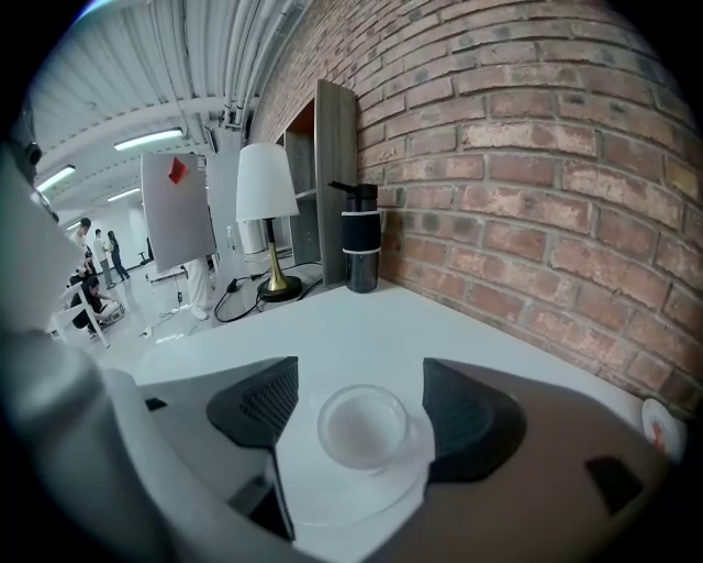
The table lamp at <267, 217> appears at a camera distance of 0.32 meters.
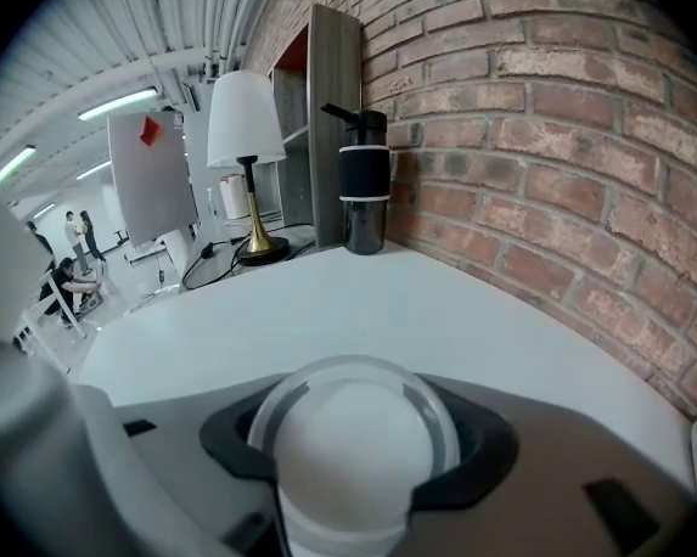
Pixel <417, 158> appears at a camera distance of 0.30 meters.
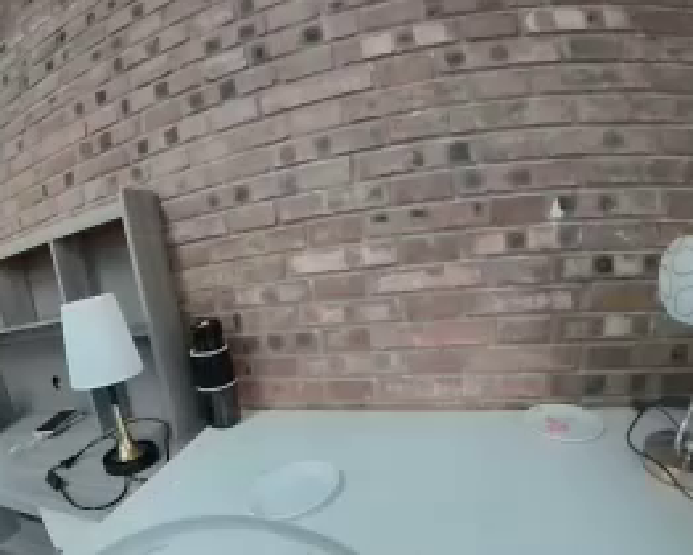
The dish at <300, 490> appears at a camera distance of 0.58 meters.
